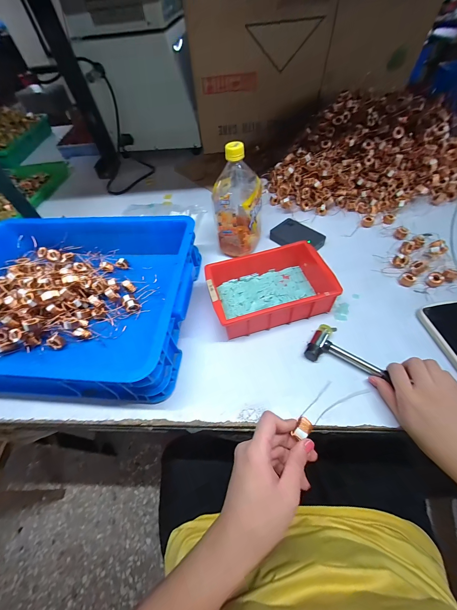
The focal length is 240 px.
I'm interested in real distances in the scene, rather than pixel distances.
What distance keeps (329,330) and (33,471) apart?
1.176 m

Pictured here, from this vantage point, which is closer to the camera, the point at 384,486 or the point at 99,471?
the point at 384,486

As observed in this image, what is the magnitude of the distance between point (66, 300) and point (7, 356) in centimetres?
12.5

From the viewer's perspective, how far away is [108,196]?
719 millimetres

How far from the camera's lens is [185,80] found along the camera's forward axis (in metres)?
0.668

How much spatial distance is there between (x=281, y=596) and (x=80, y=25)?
3.712 feet

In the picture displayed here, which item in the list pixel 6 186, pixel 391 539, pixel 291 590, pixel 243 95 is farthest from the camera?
pixel 243 95

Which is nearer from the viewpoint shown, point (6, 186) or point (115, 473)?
point (6, 186)

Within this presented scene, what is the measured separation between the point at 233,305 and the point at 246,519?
0.294 m

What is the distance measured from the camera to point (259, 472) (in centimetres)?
22.6

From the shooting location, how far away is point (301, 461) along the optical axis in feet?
0.799

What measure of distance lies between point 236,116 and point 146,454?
1213mm

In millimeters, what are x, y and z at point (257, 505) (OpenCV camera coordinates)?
(26, 179, 216)

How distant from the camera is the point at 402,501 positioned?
1.354 feet

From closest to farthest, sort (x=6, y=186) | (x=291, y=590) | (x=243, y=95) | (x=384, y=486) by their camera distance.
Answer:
(x=291, y=590) → (x=384, y=486) → (x=6, y=186) → (x=243, y=95)

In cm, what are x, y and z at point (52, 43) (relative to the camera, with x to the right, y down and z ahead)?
(-44.3, -65.7, 60.7)

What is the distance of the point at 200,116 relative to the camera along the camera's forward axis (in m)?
0.712

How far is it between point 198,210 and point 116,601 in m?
1.159

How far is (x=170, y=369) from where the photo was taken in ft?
1.178

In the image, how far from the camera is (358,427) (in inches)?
12.57

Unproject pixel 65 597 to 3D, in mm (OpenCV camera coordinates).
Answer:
(-500, 894, 739)

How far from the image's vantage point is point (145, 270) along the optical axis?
0.507 m

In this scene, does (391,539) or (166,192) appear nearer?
(391,539)
